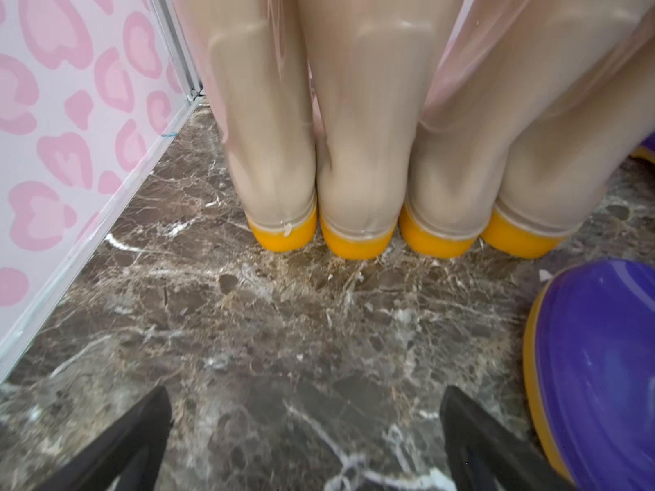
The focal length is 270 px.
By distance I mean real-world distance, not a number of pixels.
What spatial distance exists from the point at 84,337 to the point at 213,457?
12.8cm

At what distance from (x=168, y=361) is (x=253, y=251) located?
0.315 ft

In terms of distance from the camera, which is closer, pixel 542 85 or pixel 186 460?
pixel 542 85

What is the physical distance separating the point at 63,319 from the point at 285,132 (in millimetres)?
213

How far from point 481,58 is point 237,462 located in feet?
0.739

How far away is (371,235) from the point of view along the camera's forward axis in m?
0.198

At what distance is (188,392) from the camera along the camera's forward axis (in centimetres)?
16.6

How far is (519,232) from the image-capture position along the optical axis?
20.6 cm

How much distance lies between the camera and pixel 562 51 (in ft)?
0.346

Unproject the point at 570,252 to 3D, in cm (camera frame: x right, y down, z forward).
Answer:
(18.7, 0.5, 23.1)

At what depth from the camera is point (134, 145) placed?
0.356m

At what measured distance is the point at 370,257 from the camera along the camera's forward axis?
0.224 m

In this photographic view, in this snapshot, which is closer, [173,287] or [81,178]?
[173,287]

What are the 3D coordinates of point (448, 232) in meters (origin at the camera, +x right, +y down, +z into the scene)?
(0.082, -0.008, 0.197)

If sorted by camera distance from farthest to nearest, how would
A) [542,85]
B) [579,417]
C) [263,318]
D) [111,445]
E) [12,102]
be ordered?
[12,102]
[263,318]
[579,417]
[542,85]
[111,445]

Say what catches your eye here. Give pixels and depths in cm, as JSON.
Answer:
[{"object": "purple boot", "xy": [617, 369], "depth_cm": 13.9}]

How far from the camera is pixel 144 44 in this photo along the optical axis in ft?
1.162

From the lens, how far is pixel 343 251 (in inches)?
8.51
